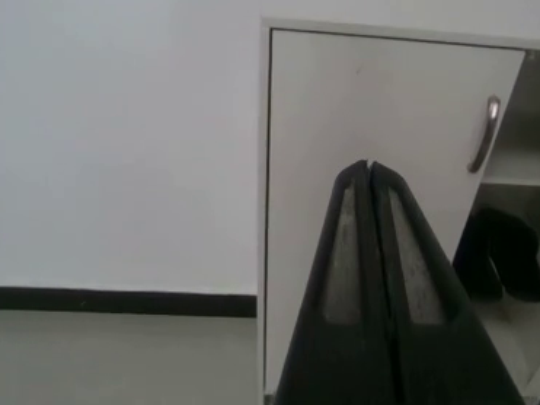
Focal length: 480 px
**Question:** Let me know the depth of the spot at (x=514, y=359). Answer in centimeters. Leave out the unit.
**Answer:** 81.1

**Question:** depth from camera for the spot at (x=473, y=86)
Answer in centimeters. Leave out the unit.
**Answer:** 42.7

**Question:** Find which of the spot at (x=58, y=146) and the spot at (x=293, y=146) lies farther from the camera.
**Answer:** spot at (x=58, y=146)

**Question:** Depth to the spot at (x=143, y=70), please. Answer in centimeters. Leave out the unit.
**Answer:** 72.4

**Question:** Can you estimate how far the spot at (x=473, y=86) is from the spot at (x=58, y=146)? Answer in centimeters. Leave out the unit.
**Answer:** 65.3

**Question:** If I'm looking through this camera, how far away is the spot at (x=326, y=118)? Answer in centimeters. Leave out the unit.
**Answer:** 44.5

